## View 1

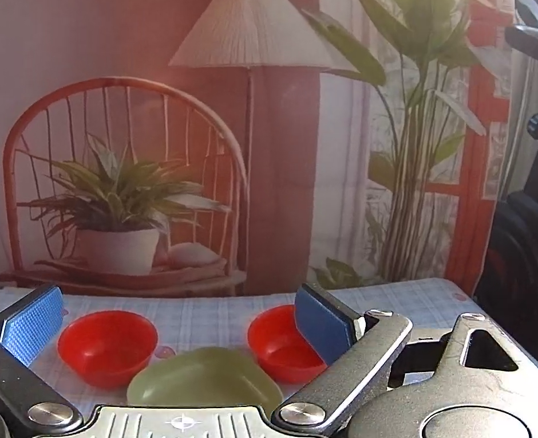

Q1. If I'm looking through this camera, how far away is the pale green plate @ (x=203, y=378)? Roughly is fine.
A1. 18 inches

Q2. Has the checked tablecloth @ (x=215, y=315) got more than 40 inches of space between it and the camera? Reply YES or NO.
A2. NO

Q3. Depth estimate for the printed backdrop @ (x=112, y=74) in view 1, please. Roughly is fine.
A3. 23 inches

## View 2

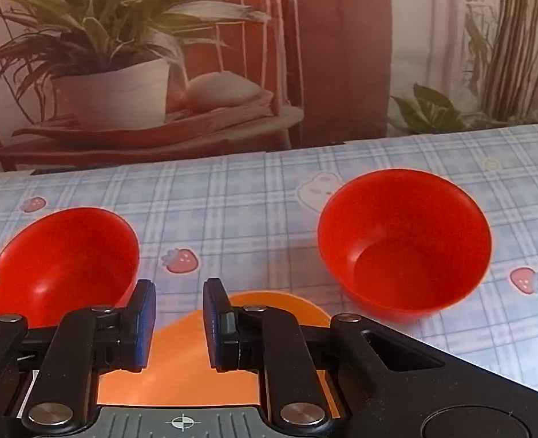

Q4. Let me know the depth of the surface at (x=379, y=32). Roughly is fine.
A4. 18 inches

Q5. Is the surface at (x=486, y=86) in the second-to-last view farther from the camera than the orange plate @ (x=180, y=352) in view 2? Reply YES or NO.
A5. YES

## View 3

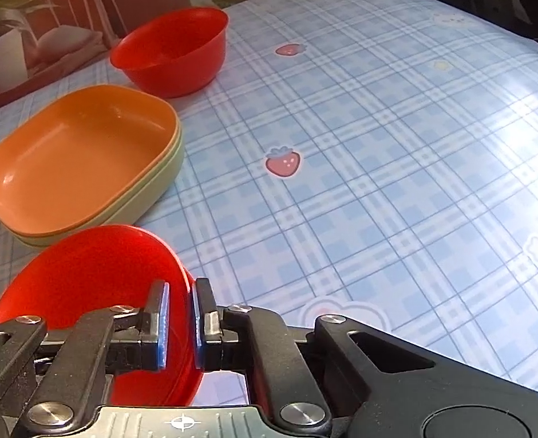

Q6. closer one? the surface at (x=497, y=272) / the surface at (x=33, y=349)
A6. the surface at (x=33, y=349)

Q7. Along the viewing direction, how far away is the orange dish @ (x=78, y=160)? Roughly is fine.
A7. 13 inches

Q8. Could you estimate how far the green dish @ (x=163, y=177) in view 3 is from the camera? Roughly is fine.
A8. 11 inches

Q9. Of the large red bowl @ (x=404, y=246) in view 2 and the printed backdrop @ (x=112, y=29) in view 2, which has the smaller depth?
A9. the large red bowl

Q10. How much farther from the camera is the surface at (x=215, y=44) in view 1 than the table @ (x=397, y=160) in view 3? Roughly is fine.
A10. 12 inches

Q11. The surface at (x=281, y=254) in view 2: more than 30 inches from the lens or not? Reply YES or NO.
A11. NO

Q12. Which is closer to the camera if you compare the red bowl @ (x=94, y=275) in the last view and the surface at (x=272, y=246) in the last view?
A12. the red bowl @ (x=94, y=275) in the last view

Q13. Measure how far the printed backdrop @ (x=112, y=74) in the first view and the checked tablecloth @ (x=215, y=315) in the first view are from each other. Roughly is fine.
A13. 15 inches

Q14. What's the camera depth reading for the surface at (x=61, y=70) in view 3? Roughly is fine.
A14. 23 inches

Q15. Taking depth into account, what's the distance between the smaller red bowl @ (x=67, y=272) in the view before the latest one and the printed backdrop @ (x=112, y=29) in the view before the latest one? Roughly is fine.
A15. 10 inches

